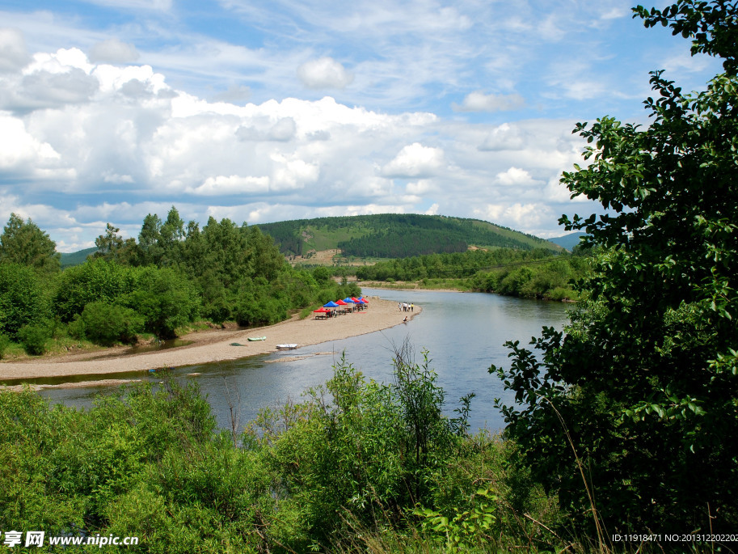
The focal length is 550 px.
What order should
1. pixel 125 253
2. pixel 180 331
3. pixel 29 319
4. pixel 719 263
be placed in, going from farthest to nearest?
1. pixel 125 253
2. pixel 180 331
3. pixel 29 319
4. pixel 719 263

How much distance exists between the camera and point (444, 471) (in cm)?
918

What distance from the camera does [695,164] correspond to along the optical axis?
18.5ft

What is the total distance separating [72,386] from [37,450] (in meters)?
25.9

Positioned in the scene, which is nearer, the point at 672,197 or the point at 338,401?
the point at 672,197

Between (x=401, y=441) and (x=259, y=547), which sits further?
(x=259, y=547)

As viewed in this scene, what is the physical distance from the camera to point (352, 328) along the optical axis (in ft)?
236

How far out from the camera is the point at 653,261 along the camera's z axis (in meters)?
5.43

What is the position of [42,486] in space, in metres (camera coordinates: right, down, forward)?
(-8.02, 5.15, 13.60)

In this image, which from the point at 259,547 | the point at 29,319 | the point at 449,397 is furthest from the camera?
the point at 29,319

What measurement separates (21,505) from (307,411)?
836 centimetres

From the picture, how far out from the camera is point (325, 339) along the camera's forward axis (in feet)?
207

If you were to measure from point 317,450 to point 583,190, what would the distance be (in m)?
7.32

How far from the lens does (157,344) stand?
6148cm

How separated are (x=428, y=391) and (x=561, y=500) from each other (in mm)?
3838

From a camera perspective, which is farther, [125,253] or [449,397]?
[125,253]

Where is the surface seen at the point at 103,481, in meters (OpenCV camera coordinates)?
(-7.14, 5.50, 14.83)

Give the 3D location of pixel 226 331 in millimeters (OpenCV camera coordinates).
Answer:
(-19064, 7274, 73654)

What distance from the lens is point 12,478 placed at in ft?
44.0

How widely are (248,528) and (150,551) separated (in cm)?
212

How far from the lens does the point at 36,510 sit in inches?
511

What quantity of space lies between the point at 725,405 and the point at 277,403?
1031 inches

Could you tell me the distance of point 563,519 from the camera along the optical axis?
7.15 meters
